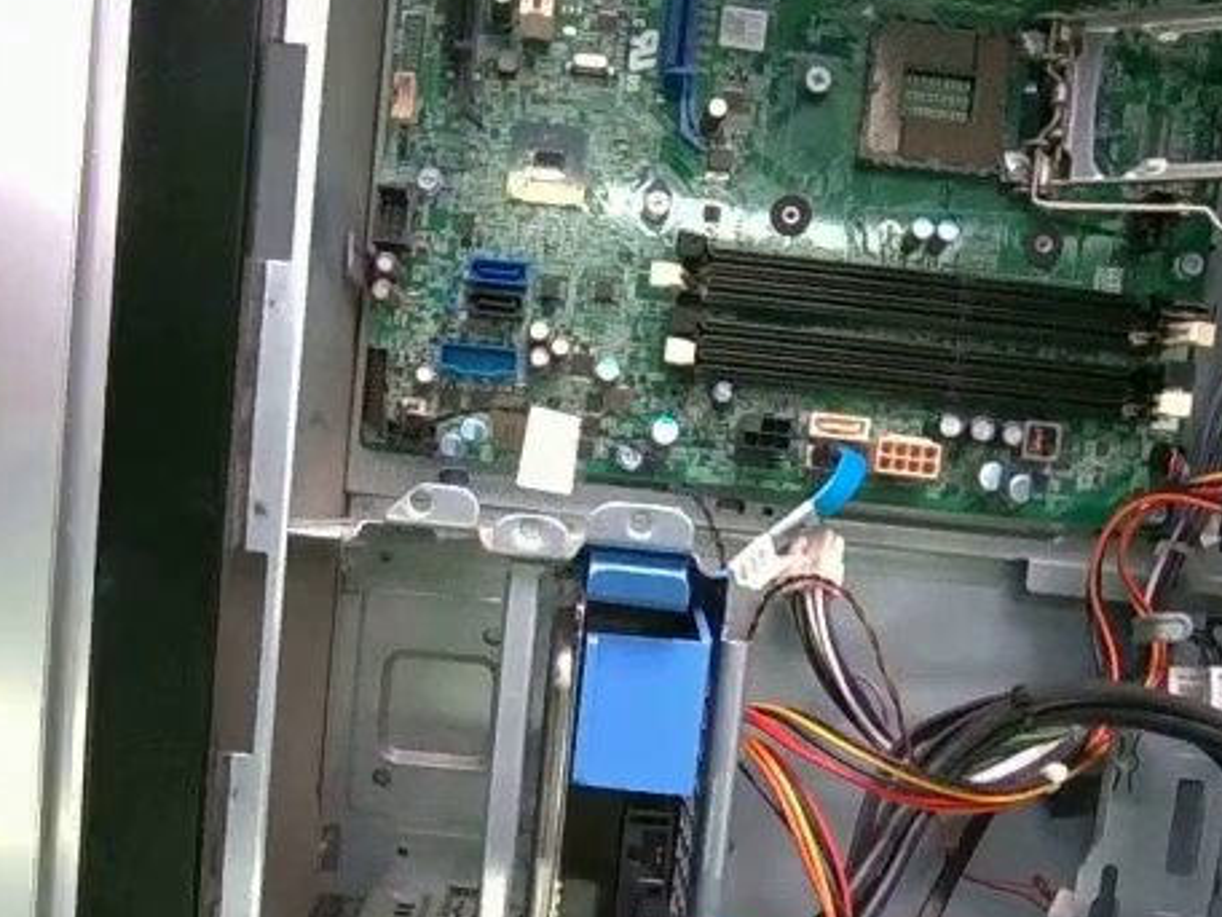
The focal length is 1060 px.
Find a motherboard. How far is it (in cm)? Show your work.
Location: (703, 205)
Opposite edges: (375, 180), (1208, 247)
Apparent size = √((1208 - 375)² + (247 - 180)²) = 836 px
True size ≈ 24.7 cm
Depth = focal length × true size / apparent size = 1060 × 24.7 / 836 = 31.3 cm
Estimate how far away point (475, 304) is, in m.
0.305
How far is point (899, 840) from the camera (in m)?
0.279
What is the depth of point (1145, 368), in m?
0.306
